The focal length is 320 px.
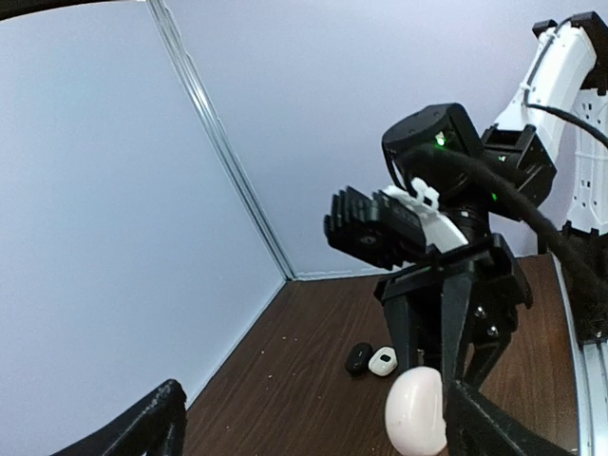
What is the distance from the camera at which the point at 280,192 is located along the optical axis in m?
0.851

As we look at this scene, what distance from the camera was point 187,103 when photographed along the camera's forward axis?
76.5 centimetres

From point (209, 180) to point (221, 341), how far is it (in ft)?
1.348

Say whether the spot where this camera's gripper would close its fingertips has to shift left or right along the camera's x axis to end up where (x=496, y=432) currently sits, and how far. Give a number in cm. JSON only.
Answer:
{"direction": "right", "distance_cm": 4.3}

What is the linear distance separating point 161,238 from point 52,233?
24.7 cm

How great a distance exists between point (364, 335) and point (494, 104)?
51.6cm

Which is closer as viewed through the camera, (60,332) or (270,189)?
(60,332)

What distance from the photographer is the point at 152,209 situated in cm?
65.1

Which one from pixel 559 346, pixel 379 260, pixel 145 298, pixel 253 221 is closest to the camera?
pixel 379 260

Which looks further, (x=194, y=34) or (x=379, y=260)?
(x=194, y=34)

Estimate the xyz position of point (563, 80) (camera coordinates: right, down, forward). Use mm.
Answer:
(261, -164, 233)

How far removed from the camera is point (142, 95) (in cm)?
64.8

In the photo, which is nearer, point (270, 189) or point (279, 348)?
point (279, 348)

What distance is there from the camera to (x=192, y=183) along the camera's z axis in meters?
0.751

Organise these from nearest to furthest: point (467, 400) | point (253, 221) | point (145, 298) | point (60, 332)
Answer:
1. point (467, 400)
2. point (60, 332)
3. point (145, 298)
4. point (253, 221)

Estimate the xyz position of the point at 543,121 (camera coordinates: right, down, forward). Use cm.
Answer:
(21.8, -11.0, 23.3)

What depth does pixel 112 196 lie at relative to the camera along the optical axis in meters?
0.574

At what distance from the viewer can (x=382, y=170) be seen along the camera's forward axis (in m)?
0.688

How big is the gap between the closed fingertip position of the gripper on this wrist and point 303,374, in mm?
520

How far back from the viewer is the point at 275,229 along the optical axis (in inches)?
36.55

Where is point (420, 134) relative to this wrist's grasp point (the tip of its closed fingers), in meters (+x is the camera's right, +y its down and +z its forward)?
(0.076, -0.126, 0.118)

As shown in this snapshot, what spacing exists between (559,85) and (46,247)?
31.00 inches

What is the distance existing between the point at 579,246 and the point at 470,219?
288 mm

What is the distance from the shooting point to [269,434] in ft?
1.539

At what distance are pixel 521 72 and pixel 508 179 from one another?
39.7cm

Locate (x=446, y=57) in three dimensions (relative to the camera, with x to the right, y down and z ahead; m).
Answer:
(0.252, -0.340, 0.503)

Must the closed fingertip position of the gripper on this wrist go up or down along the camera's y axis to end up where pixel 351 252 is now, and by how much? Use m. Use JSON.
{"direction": "up", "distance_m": 0.045}
